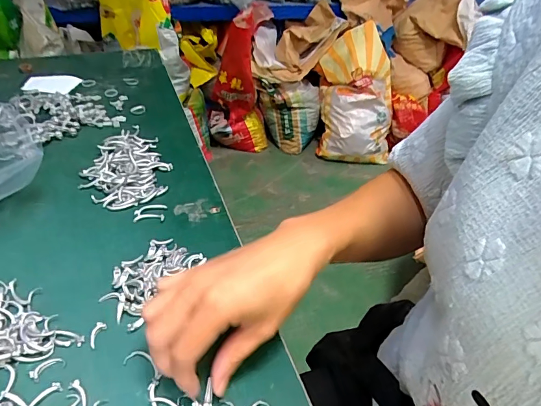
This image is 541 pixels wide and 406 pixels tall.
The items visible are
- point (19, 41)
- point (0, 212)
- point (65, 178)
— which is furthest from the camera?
point (19, 41)

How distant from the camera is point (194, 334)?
0.236m

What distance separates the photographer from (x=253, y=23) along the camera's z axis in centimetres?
165.8

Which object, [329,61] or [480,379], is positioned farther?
[329,61]

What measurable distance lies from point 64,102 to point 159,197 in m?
0.247

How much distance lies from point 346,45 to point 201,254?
5.260 feet

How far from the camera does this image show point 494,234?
0.207 metres

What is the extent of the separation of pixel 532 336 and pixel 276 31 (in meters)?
1.908

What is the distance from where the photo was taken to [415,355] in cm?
27.4

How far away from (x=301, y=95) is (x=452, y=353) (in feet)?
5.634

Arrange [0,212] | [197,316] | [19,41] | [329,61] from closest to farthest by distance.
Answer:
[197,316] < [0,212] < [19,41] < [329,61]

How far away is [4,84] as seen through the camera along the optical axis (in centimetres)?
59.3

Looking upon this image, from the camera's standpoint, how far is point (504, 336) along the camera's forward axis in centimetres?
18.8

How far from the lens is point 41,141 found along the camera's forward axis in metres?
0.476

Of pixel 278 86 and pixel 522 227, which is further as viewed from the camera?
pixel 278 86

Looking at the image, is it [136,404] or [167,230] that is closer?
[136,404]

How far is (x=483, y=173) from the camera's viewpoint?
8.67 inches

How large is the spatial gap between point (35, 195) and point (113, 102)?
0.207 metres

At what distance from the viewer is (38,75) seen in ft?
1.999

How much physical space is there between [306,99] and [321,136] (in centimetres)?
19.9

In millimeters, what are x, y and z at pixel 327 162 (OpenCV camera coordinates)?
(266, -193, 1851)

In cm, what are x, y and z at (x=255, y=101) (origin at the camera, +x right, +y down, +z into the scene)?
(-7.0, -48.1, 185.1)

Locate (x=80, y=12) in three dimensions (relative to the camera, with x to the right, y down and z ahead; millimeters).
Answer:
(-706, -708, 1454)
